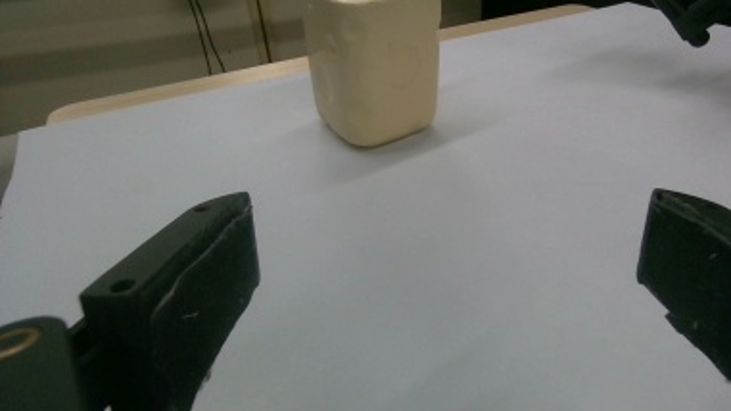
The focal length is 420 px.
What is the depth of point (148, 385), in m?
0.060
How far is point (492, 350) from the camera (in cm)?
18.4
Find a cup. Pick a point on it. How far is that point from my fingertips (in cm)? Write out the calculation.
Where the fingertips would meet: pixel (443, 208), depth ≈ 11.4 cm
Cup: pixel (371, 33), depth ≈ 26.2 cm
Ahead = object depth - fingertip depth = 26.2 - 11.4 = 14.8 cm
Right of the fingertips ≈ -3.3 cm
Down from the fingertips ≈ -10.0 cm
Straight-line distance = √(ahead² + right² + down²) = √(14.8² + (-3.3)² + (-10.0)²) = 18.2 cm
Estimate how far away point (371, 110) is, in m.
0.294
